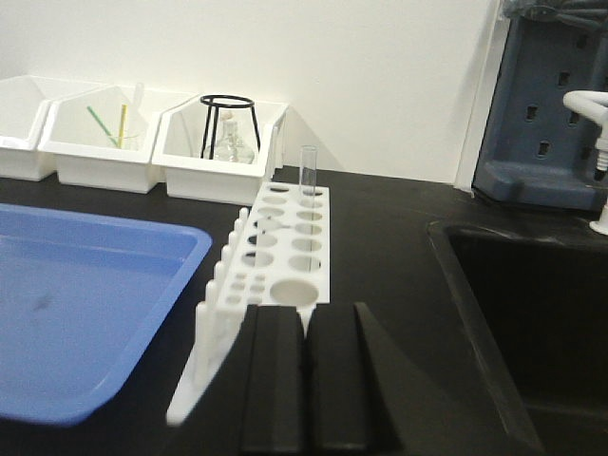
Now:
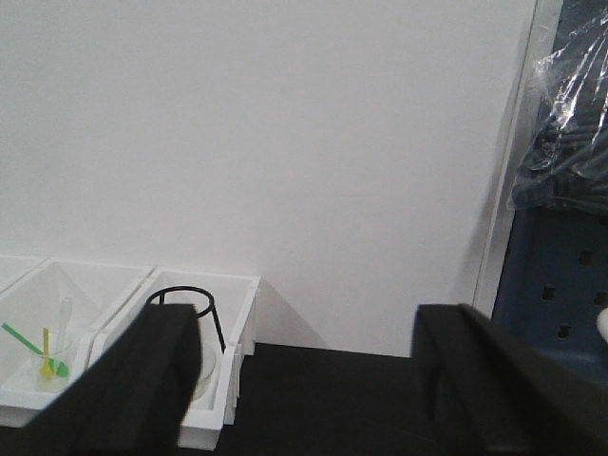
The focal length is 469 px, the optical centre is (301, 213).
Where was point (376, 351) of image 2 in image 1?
[384, 173]
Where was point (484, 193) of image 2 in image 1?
[482, 24]
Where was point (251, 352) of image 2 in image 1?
[280, 166]
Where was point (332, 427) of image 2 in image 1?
[347, 203]
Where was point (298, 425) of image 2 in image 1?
hidden
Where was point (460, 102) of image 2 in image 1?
out of view
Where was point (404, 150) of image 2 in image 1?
out of view
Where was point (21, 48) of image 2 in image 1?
out of view
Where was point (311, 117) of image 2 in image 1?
out of view
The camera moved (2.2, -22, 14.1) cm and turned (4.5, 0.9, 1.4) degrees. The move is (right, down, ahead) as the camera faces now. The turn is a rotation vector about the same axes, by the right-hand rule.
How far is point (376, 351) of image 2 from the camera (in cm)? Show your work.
In image 1: (384, 173)
Lens distortion: small
Corrected for the turn = (384, 173) rotated by (-4.5, -0.9, -1.4) degrees = (376, 208)
Shift in y = 208 − 351 = -143 px
Pixels from centre = 208 − 213 = -5 px
Depth = (focal length × move down − pixels from centre × move ahead) ÷ shift = (469 × (-22) − (-5) × 14.1) ÷ (-143) = (-10318 − (-70.5)) ÷ (-143) = -10247.5 ÷ (-143) = 71.7 cm
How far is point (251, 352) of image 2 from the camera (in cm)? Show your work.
In image 1: (280, 166)
Lens distortion: small
Corrected for the turn = (280, 166) rotated by (-4.5, -0.9, -1.4) degrees = (272, 204)
Shift in y = 204 − 352 = -148 px
Pixels from centre = 204 − 213 = -9 px
Depth = (focal length × move down − pixels from centre × move ahead) ÷ shift = (469 × (-22) − (-9) × 14.1) ÷ (-148) = (-10318 − (-126.9)) ÷ (-148) = -10191.1 ÷ (-148) = 68.9 cm
